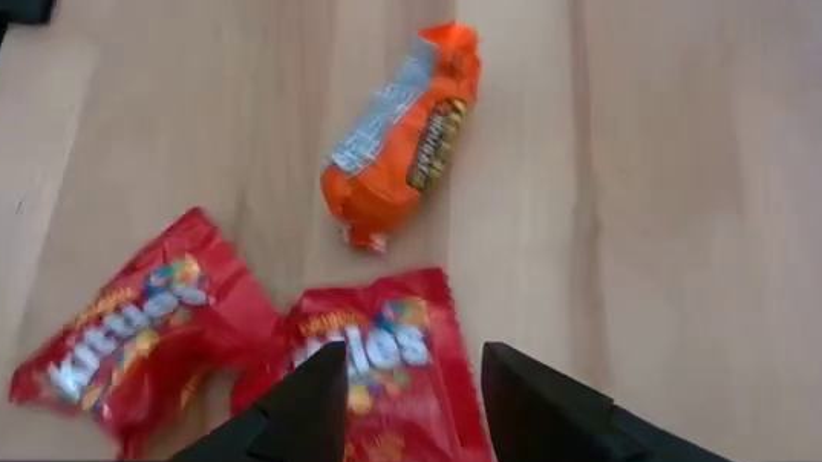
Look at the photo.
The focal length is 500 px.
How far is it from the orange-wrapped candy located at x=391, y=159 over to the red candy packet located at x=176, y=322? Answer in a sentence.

The orange-wrapped candy located at x=391, y=159 and the red candy packet located at x=176, y=322 are 3.1 inches apart.

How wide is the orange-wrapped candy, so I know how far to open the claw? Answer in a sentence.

In reality, the orange-wrapped candy is 1.1 inches wide.

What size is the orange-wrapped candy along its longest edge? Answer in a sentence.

From one end to the other, the orange-wrapped candy is roughly 2.9 inches.

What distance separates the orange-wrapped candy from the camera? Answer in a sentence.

The camera is separated from the orange-wrapped candy by 5.8 inches.

